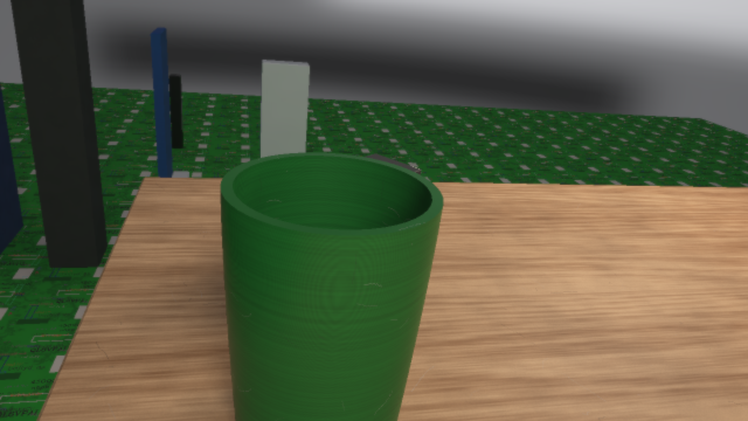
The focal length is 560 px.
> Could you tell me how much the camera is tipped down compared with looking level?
23°
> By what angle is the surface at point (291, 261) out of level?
89°
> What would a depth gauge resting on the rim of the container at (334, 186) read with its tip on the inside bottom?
4 inches
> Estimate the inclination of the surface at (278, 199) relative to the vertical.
2°
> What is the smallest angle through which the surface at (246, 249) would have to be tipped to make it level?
89°
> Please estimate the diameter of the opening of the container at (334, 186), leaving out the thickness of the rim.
3 inches
